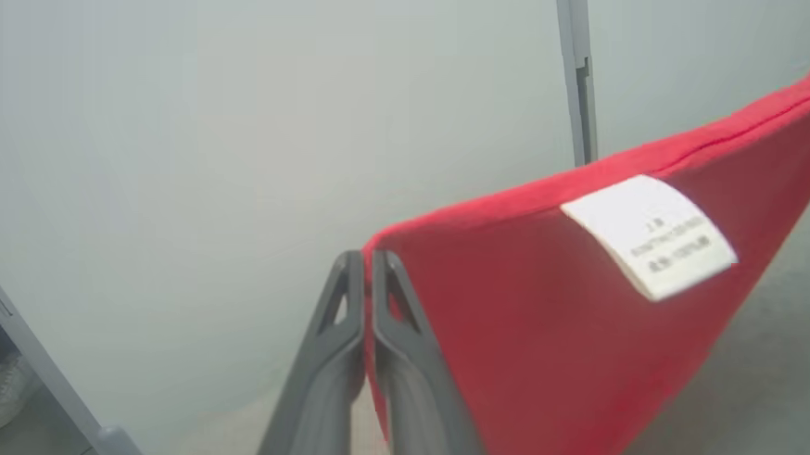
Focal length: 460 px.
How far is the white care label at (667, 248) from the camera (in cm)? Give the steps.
Physical span ≈ 2.8 cm
Edges: (608, 187), (700, 281)
Span in pixels = √((700 − 608)² + (281 − 187)²) = 132 px
Depth = focal length × physical span ÷ span in pixels = 460 × 2.8 ÷ 132 = 9.8 cm
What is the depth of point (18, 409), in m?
1.33
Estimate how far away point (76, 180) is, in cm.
58.2
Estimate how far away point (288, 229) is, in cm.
71.8
